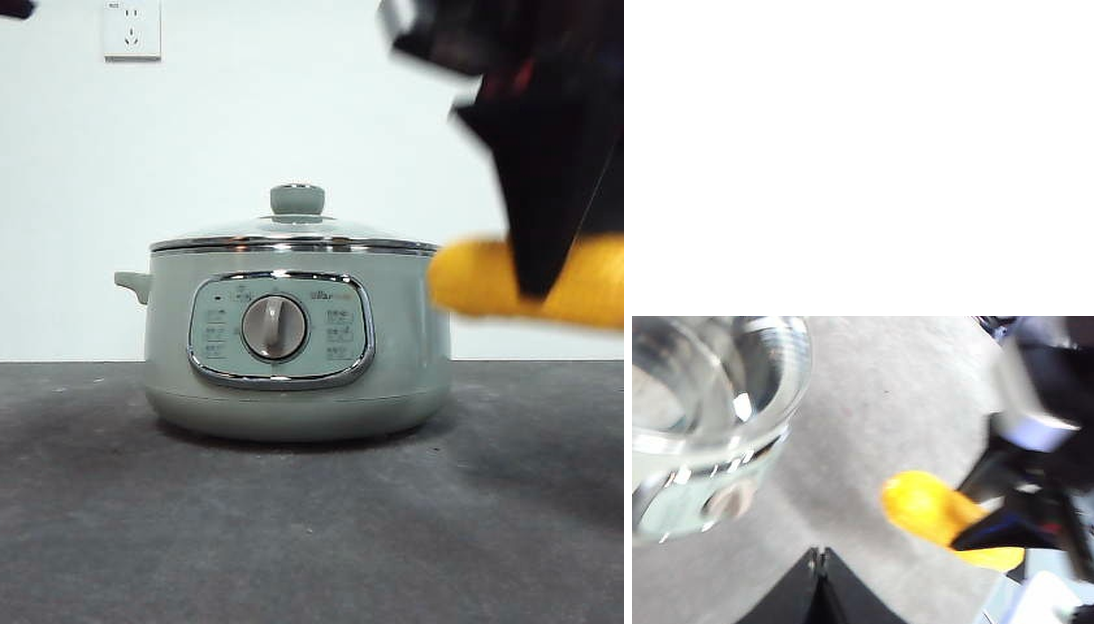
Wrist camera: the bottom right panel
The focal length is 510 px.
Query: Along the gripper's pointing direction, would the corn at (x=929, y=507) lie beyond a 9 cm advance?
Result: yep
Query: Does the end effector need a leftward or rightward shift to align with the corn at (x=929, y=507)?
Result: right
